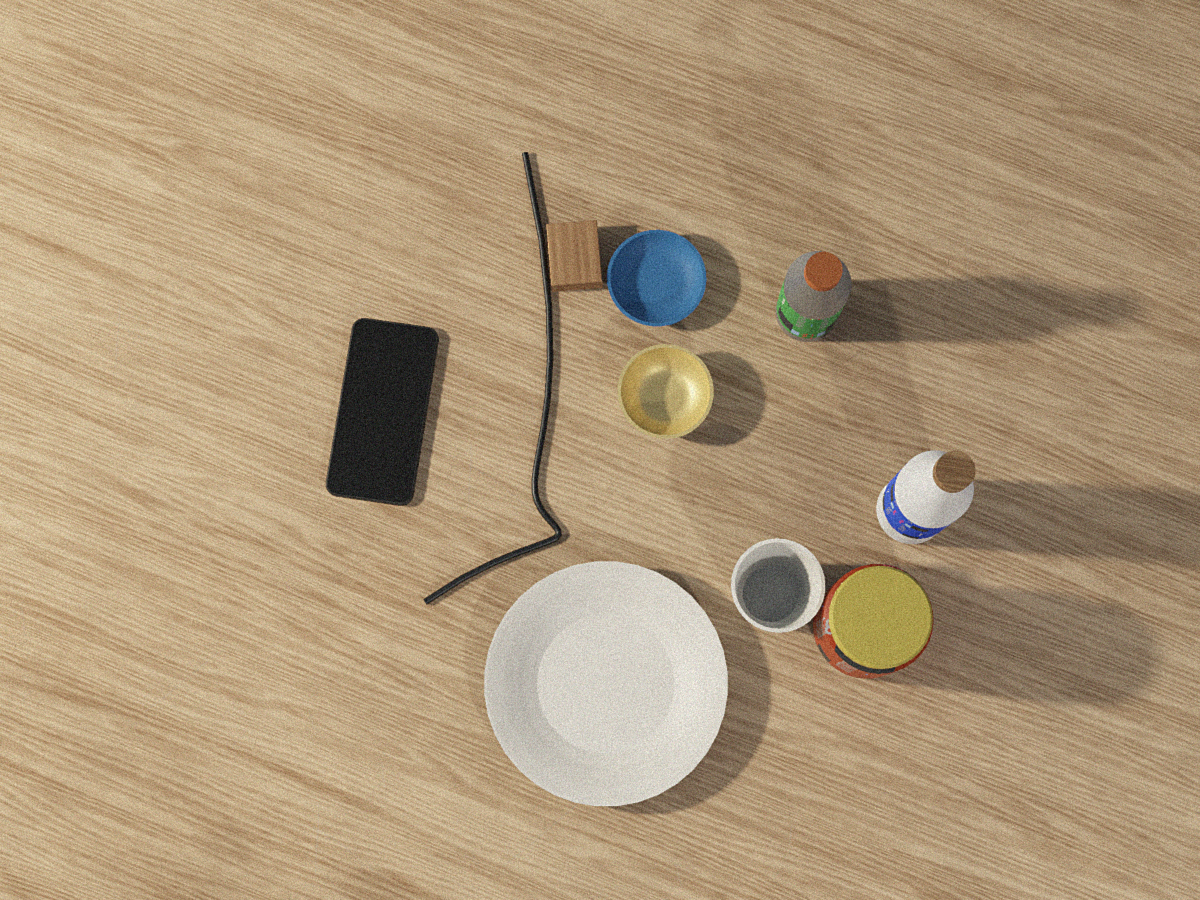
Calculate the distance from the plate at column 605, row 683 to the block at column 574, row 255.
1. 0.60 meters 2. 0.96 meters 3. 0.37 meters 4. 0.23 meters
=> 3. 0.37 meters
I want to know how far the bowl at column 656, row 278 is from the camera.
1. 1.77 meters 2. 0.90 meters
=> 1. 1.77 meters
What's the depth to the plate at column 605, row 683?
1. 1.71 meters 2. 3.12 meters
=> 1. 1.71 meters
